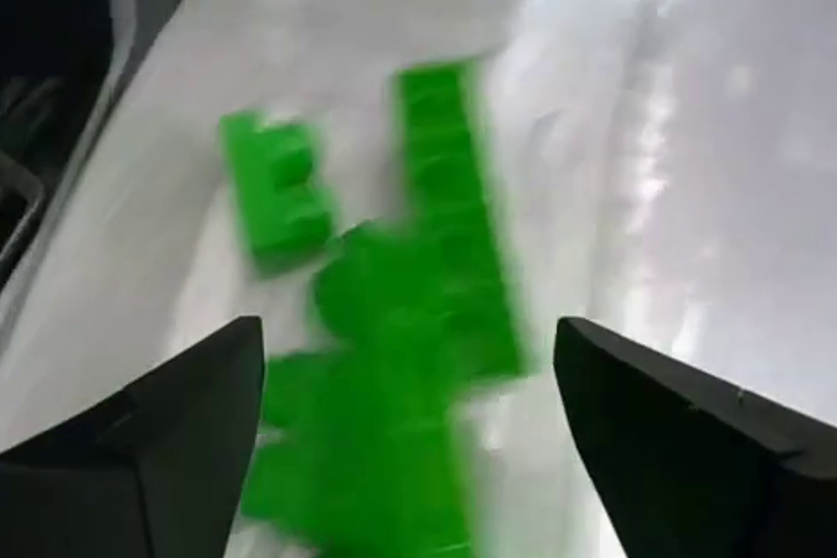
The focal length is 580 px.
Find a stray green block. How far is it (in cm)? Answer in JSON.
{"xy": [281, 201], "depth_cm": 22.9}
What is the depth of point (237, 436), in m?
0.09
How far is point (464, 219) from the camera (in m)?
0.20
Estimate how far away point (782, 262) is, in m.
0.23
